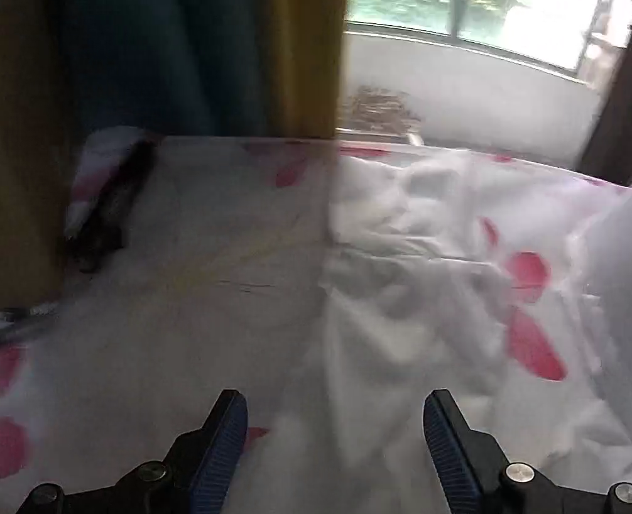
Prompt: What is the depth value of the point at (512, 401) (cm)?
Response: 12.2

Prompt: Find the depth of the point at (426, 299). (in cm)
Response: 15.2

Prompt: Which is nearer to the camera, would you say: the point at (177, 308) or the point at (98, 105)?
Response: point at (177, 308)

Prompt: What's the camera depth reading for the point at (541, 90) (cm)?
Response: 150.3

